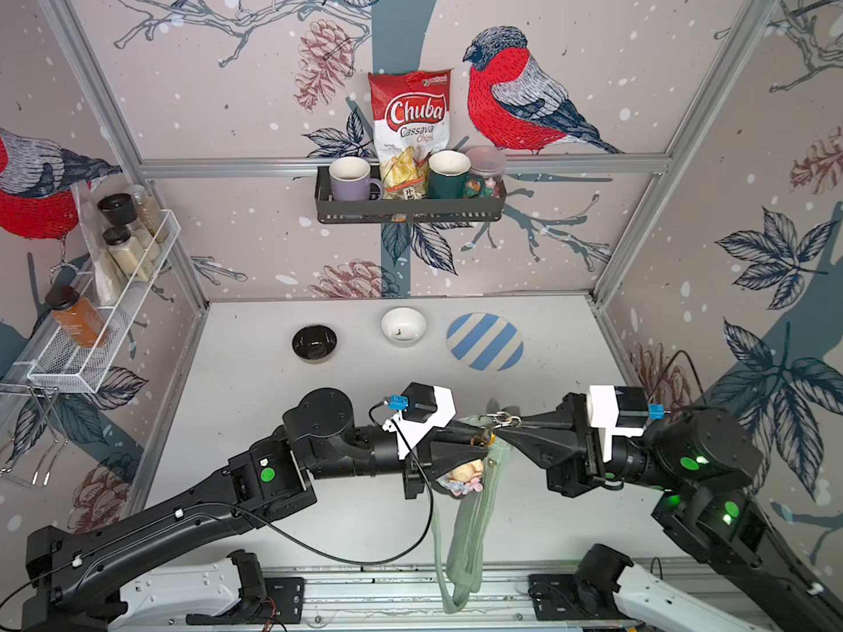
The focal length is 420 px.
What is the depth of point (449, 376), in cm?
107.5
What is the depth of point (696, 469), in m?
0.402
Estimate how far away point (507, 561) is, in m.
0.808
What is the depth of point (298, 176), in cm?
101.4
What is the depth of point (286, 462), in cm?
46.9
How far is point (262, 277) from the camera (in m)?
1.225
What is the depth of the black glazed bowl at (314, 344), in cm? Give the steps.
Opposite edges: (292, 344), (337, 344)
Real span ≈ 11.5 cm
Span in the image = 337 - 292 = 45 px
Depth = focal length · real span / span in the image = 420 · 11.5 / 45 = 107.3 cm
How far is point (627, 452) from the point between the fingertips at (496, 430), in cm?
13.7
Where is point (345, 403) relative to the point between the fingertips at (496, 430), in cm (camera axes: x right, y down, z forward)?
-16.5, -3.6, -3.9
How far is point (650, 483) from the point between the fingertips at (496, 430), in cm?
17.4
